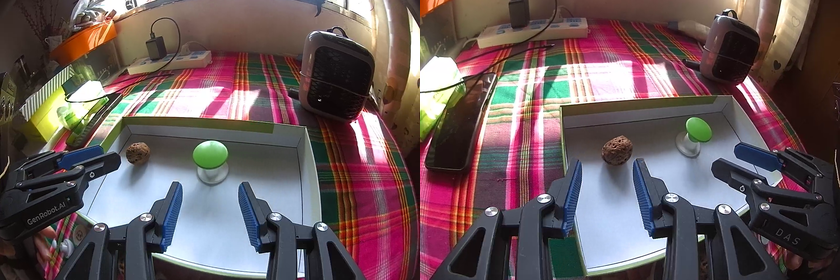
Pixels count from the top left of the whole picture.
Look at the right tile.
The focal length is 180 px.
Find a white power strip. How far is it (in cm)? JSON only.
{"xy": [533, 32], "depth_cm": 32.4}
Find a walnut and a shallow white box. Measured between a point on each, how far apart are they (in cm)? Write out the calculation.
Walnut: pixel (617, 150), depth ≈ 15.2 cm
Shallow white box: pixel (727, 106), depth ≈ 23.1 cm
Difference in the image plane ≈ 18.2 cm
Depth difference = 23.1 - 15.2 = 7.9 cm
Distance = √(difference in the image plane² + depth difference²) = √(18.2² + 7.9²) = 19.8 cm
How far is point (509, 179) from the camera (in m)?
0.147
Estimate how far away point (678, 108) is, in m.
0.212
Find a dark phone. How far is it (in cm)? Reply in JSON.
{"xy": [461, 124], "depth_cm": 17.4}
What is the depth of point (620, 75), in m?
0.274
